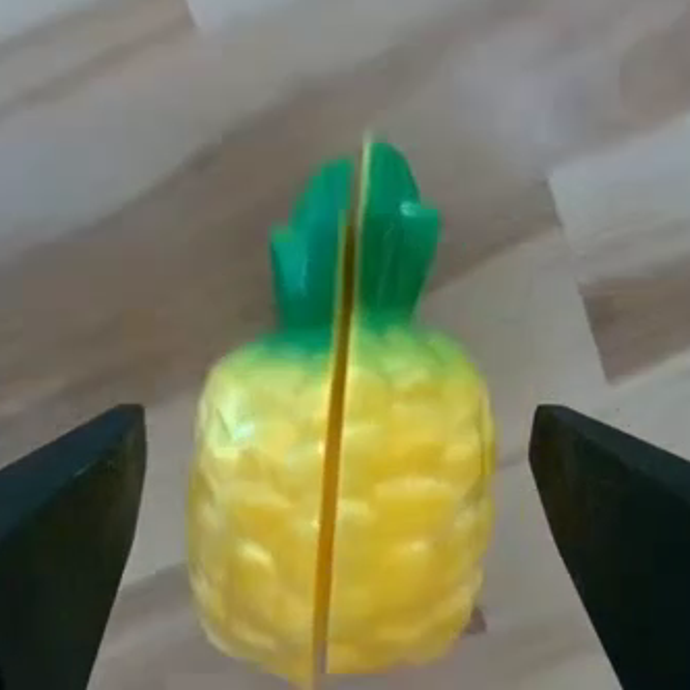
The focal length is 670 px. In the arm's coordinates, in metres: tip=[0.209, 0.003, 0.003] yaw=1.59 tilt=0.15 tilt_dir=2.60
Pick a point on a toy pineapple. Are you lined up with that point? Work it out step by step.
Toy pineapple: pixel (338, 487)
Spot straight below the gripper: (355, 441)
Gap right in the image ≈ -0.006 m
Gap up in the image ≈ 0.001 m
Image right, in the arm's axes = (cos(yaw), sin(yaw)) = (cos(1.59), sin(1.59)) = (-0.019, 1.000)
Image up, in the arm's axes = (-sin(yaw), cos(yaw)) = (-1.000, -0.019)
Move = gap right * image right + gap up * image up = -0.006 * (-0.019, 1.000) + 0.001 * (-1.000, -0.019) = (-0.001, -0.006) m
Goal = tip + move = (0.209, 0.003) + (-0.001, -0.006) = (0.208, -0.003) m
Length of the move = sqrt((-0.001)^2 + (-0.006)^2) = 0.006 m
Lined up (within 0.02 m)? 0.006 < 0.02, so yes
